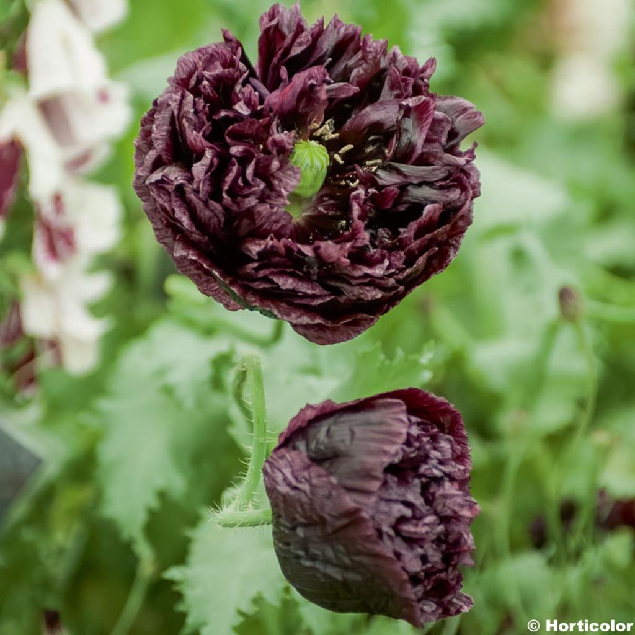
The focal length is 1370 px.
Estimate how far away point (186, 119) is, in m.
0.360
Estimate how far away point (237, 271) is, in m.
0.364
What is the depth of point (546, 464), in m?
0.638
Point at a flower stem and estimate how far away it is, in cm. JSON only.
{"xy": [258, 427], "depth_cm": 37.5}
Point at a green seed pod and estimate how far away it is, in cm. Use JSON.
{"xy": [310, 167], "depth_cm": 37.4}
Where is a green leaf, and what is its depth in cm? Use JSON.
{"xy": [155, 423], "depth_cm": 55.1}
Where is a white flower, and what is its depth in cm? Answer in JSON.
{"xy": [66, 315], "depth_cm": 59.2}
